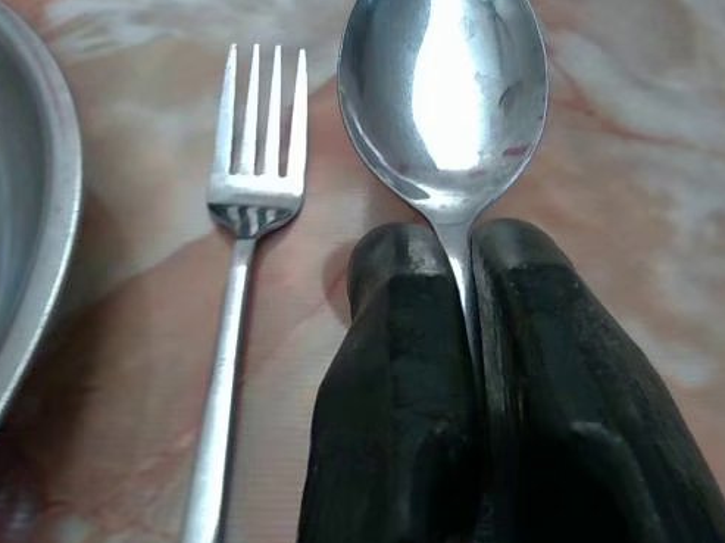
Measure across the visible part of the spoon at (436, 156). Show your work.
Real size ≈ 3.5 cm
Endpoints: (351, 136), (518, 176)
Size in the image = √((518 - 351)² + (176 - 136)²) = 172 px
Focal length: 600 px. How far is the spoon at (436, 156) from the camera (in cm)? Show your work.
Distance from the camera = focal length × real size / size in the image = 600 × 3.5 / 172 = 12.2 cm
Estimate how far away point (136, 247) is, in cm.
13.4
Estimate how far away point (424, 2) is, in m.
0.120
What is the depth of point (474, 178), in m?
0.119
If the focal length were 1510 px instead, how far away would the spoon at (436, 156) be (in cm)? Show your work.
Distance from the camera = focal length × real size / size in the image = 1510 × 3.5 / 172 = 30.7 cm
